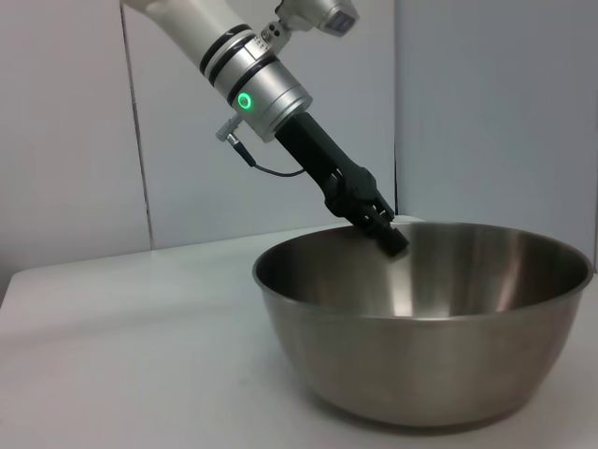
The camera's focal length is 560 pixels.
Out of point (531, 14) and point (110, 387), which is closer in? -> point (110, 387)
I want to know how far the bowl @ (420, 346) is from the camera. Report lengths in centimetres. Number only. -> 32.5
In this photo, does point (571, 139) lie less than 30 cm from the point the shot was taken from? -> no
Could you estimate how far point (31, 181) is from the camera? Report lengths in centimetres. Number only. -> 76.2
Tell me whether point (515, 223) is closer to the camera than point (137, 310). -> no
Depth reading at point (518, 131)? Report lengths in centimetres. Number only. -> 70.2
